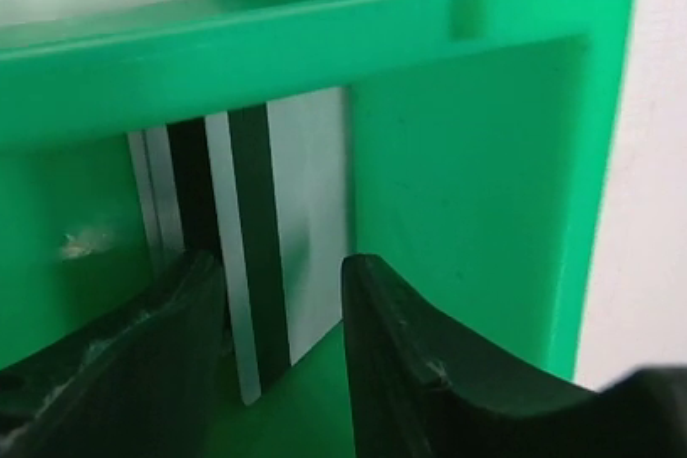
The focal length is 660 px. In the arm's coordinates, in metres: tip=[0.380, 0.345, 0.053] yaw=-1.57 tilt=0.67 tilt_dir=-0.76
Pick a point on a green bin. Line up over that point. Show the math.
Green bin: pixel (467, 165)
Where the gripper would land: (224, 202)
Error right in the image ≈ 0.034 m
Error up in the image ≈ 0.023 m
Image right, in the arm's axes = (cos(yaw), sin(yaw)) = (cos(-1.57), sin(-1.57)) = (0.001, -1.000)
Image up, in the arm's axes = (-sin(yaw), cos(yaw)) = (1.000, 0.001)
Move = error right × image right + error up × image up = 0.034 × (0.001, -1.000) + 0.023 × (1.000, 0.001) = (0.023, -0.034) m
Goal = tip + move = (0.380, 0.345) + (0.023, -0.034) = (0.403, 0.311) m
Distance to move = √(0.023² + (-0.034)²) = 0.041 m
Lined up to begin with (within 0.02 m)? 0.041 ≥ 0.02, so no
